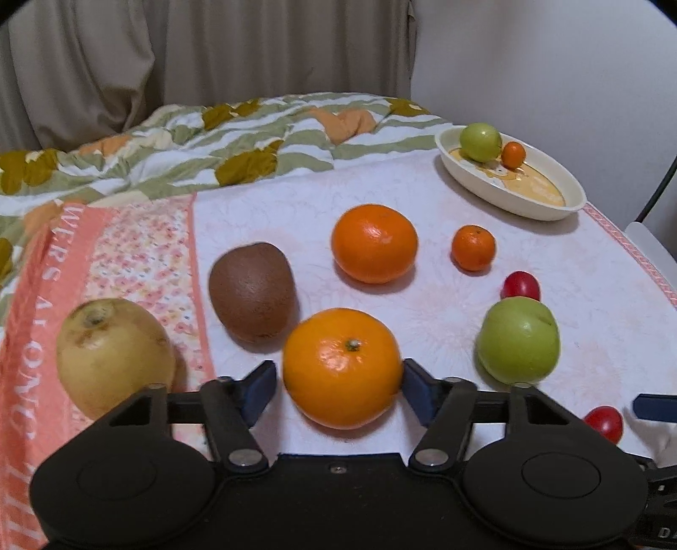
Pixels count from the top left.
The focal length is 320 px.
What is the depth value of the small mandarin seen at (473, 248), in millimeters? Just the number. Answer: 216
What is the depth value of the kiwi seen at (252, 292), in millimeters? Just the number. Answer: 168
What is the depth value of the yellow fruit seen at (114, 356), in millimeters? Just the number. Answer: 117
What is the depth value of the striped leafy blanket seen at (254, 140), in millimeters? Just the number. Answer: 761
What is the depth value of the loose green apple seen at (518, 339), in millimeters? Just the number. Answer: 144
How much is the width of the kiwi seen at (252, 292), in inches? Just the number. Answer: 1.9
